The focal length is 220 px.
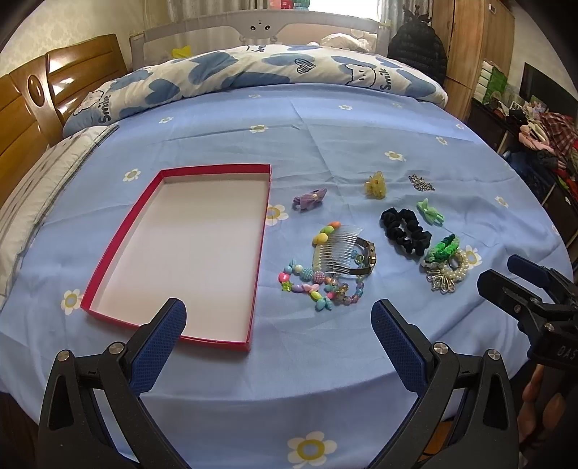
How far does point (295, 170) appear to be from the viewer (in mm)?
386

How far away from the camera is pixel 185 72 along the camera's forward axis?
659mm

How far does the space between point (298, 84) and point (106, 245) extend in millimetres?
863

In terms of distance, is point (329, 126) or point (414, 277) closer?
point (414, 277)

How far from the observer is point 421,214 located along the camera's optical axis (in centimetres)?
31.6

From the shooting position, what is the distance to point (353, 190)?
1.154 ft

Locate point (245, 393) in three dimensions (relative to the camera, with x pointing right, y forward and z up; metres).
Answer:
(-0.029, 0.158, -0.136)

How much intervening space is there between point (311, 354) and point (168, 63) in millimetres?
1181

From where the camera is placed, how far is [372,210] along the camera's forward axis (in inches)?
12.55

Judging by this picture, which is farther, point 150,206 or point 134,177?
point 134,177

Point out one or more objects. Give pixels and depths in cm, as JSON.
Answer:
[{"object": "rolled quilt", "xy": [253, 78], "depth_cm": 72.0}]

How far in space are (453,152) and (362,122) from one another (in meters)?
0.312

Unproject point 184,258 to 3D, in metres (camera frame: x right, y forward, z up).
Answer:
(-0.119, 0.264, -0.026)

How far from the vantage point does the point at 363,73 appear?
0.744 meters

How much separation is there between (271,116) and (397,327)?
1.994ft

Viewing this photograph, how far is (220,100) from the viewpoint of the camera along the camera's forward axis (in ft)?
2.224

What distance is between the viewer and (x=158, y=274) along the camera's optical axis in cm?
24.5

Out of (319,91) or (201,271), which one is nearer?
(201,271)
